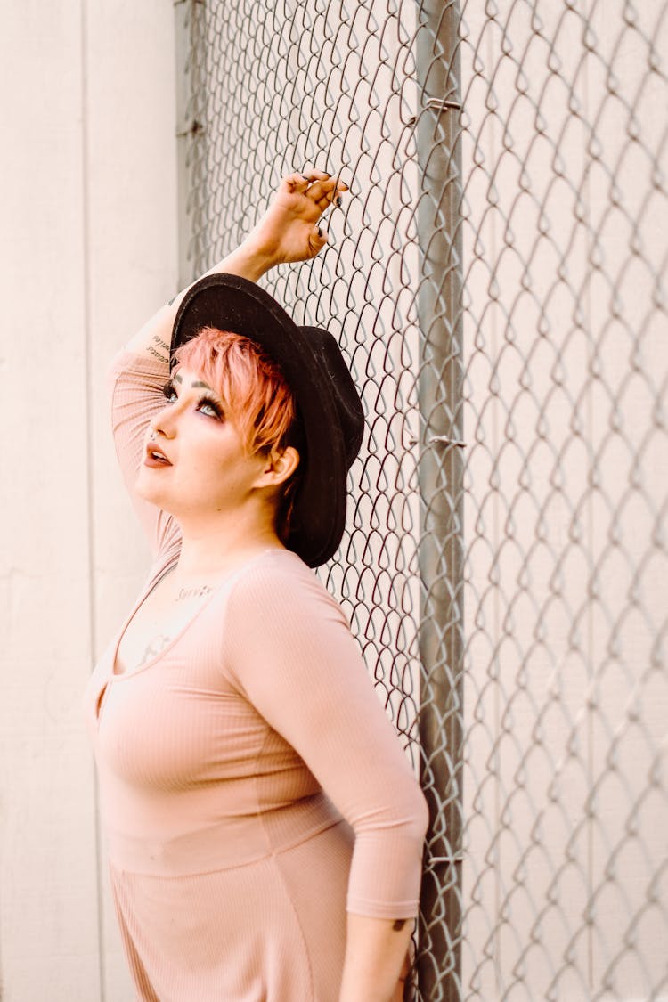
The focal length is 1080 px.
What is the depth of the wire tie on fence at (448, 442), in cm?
149.9
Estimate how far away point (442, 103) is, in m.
1.512
